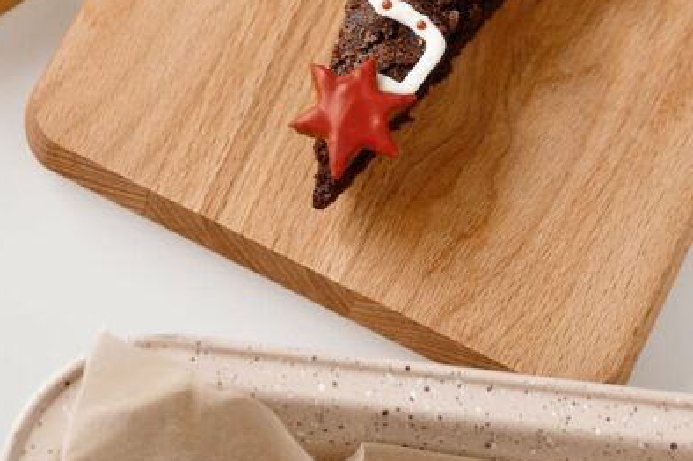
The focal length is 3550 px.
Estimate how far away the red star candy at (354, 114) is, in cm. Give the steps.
Opposite edges: (333, 71), (334, 181)
True size ~ 2.5 cm
Size in the image = sqrt((334 - 333)**2 + (181 - 71)**2) = 110 px
Depth = focal length * true size / size in the image = 3550 * 2.5 / 110 = 80.7 cm
